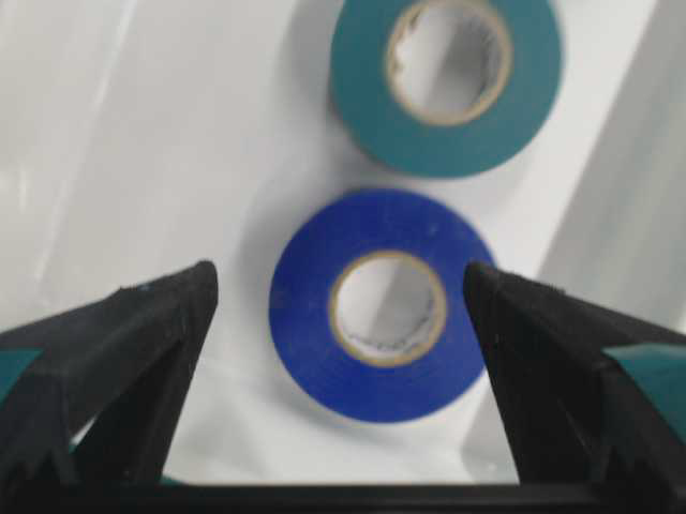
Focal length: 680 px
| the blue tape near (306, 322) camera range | 21.4 centimeters |
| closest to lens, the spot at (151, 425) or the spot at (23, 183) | the spot at (151, 425) |
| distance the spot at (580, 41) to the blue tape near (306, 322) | 12.8 centimeters |
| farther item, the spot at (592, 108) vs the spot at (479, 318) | the spot at (592, 108) |
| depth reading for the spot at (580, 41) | 22.3 centimeters |
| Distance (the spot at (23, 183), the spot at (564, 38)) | 18.2 centimeters |
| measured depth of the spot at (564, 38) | 22.3 centimeters |
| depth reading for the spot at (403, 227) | 21.1 centimeters |
